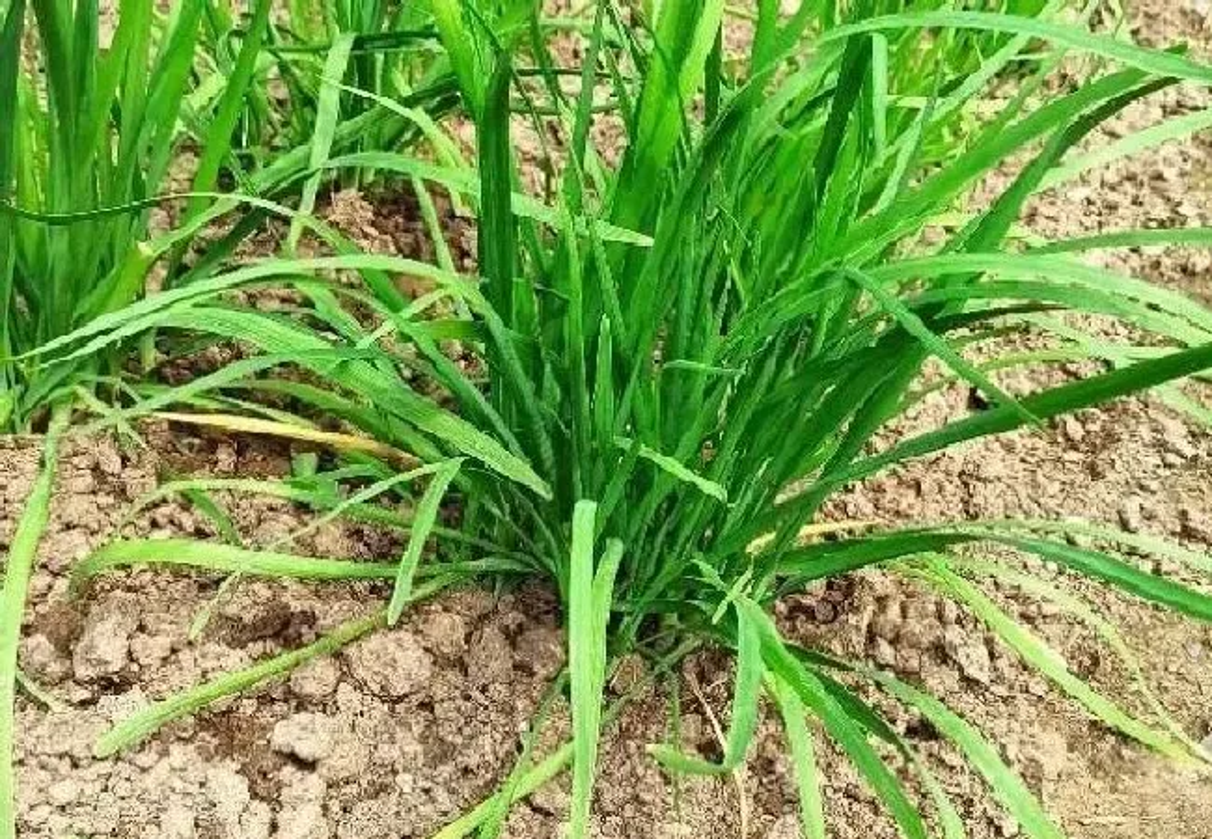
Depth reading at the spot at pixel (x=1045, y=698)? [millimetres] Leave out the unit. 749
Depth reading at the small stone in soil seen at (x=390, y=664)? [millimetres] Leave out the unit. 703
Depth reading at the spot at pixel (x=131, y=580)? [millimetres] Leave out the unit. 708
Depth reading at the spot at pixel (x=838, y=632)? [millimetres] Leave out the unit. 747
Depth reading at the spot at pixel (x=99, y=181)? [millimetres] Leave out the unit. 716
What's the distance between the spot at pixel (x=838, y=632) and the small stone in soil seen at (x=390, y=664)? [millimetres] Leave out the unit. 150
